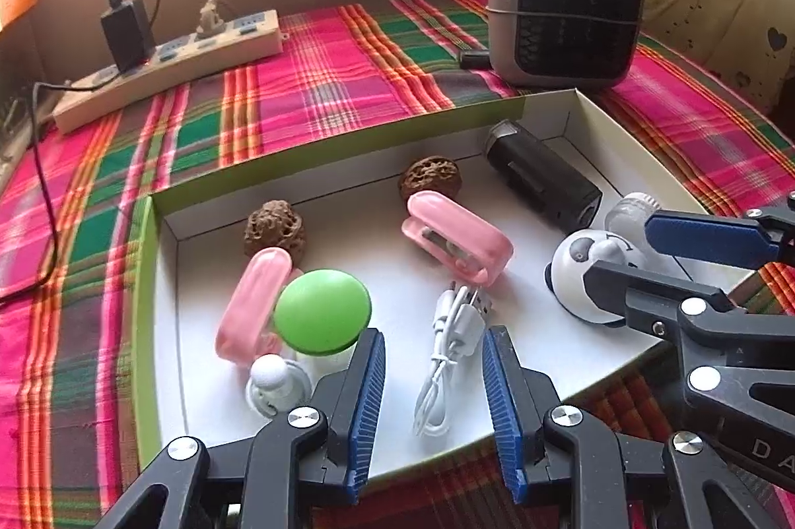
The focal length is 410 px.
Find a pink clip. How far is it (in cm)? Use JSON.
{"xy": [466, 243], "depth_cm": 15.9}
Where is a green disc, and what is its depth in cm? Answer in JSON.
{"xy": [323, 312], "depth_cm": 12.7}
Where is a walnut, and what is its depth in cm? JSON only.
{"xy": [275, 223], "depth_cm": 15.9}
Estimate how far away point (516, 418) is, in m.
0.080
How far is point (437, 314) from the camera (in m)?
0.153
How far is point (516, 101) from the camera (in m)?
0.210
